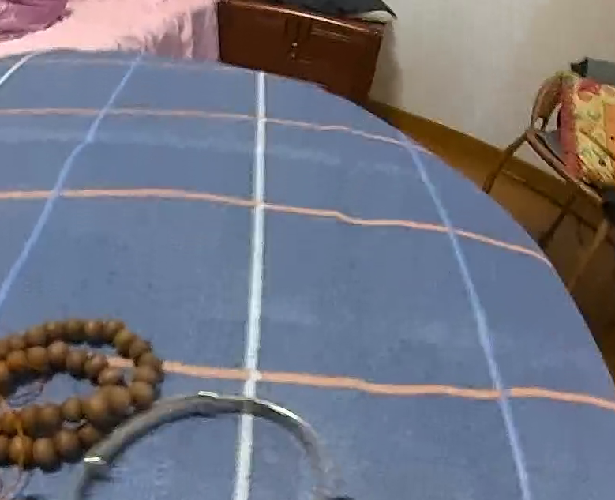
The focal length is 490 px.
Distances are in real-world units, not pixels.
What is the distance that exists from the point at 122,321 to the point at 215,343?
0.106 feet

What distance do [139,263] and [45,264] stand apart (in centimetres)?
3.7

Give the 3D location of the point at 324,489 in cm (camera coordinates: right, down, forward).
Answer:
(0.7, 6.4, 12.1)

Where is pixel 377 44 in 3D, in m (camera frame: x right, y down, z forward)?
(0.256, -0.667, 1.463)

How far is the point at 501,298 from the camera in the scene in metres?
0.20

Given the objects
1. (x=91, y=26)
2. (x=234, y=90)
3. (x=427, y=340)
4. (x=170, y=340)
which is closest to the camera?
(x=170, y=340)

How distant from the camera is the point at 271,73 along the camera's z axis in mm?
1586

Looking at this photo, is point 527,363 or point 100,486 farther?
point 527,363

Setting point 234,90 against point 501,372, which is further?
point 234,90

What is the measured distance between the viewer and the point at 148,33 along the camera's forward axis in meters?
1.09

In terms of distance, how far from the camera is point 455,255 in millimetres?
219

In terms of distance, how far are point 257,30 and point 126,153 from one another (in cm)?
145.1

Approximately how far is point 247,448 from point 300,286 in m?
0.07

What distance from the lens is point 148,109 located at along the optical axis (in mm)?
276

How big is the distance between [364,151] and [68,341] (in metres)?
0.20

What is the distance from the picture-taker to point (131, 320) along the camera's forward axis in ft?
0.50

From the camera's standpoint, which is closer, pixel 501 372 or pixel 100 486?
pixel 100 486

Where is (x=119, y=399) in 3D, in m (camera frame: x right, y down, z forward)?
(-0.051, 0.040, 0.120)

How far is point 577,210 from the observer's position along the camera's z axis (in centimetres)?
145.2

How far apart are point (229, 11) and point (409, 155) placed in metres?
1.44

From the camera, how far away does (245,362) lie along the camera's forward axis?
0.15 m

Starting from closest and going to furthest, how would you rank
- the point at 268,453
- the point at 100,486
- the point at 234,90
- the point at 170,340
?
the point at 100,486 < the point at 268,453 < the point at 170,340 < the point at 234,90

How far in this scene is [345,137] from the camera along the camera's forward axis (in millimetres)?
286
